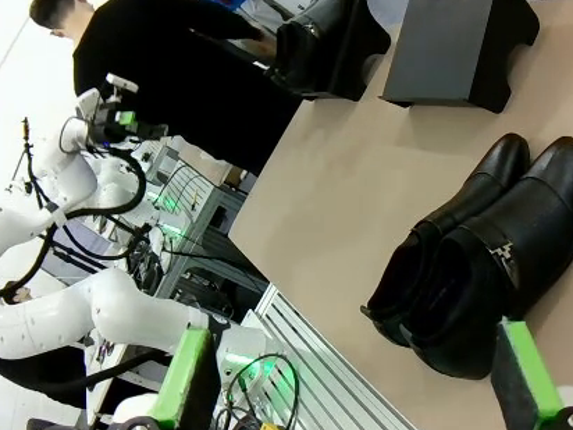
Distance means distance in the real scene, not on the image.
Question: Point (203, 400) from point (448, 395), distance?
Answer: roughly 0.416 meters

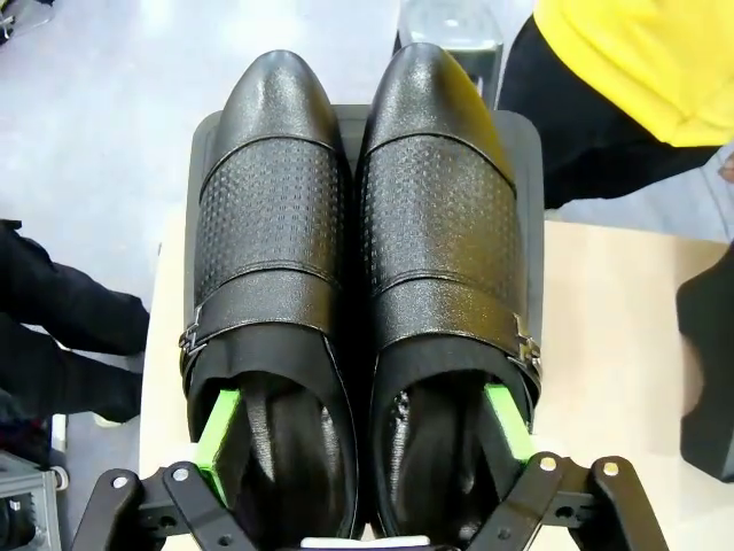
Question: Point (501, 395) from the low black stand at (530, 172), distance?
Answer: roughly 0.153 meters

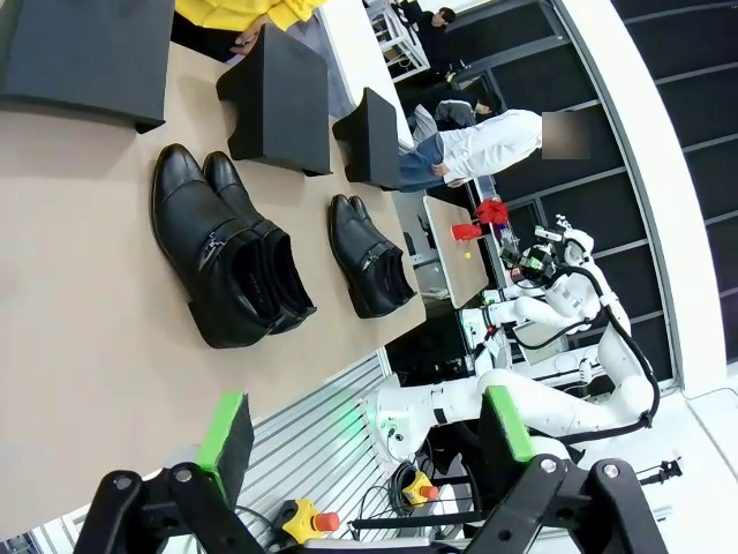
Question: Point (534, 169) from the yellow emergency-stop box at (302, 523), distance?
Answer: roughly 4.146 meters

